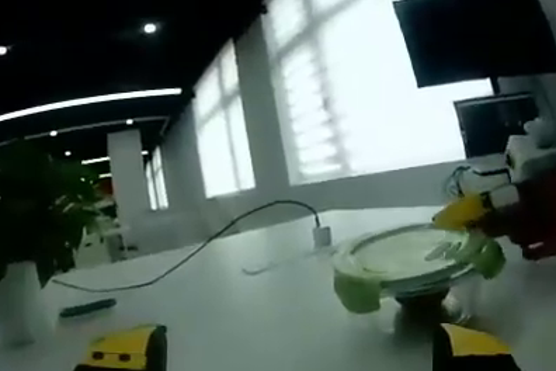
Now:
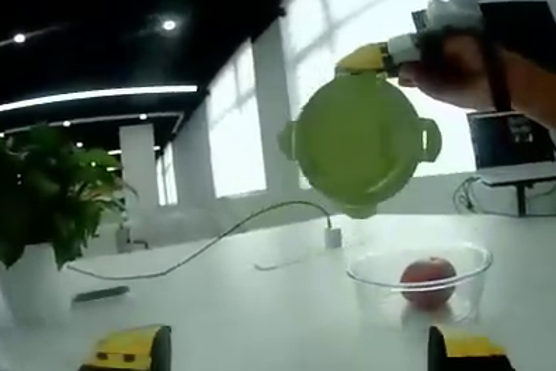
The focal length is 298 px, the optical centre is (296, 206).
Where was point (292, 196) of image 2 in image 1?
[280, 194]
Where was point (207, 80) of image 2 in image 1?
[191, 82]
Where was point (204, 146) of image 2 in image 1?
[192, 148]
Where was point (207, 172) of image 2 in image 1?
[196, 173]
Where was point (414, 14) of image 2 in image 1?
[395, 3]
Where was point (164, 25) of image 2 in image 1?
[145, 29]
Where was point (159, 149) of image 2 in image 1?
[147, 153]
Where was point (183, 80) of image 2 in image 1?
[167, 83]
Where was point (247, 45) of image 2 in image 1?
[230, 45]
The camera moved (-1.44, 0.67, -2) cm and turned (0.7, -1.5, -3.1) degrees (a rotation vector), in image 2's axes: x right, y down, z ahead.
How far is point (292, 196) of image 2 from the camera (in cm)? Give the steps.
In image 1: (280, 194)
Lens distortion: small
Corrected for the turn = (280, 194) rotated by (-0.7, 1.5, 3.1) degrees = (288, 197)
Disparity in x = 288 - 292 = -4 px, too small to triangulate
Depth by eye ≈ 264.1 cm
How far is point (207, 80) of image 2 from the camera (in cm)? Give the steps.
In image 1: (191, 82)
Lens distortion: too large to triangulate
Depth by eye ≈ 404.0 cm
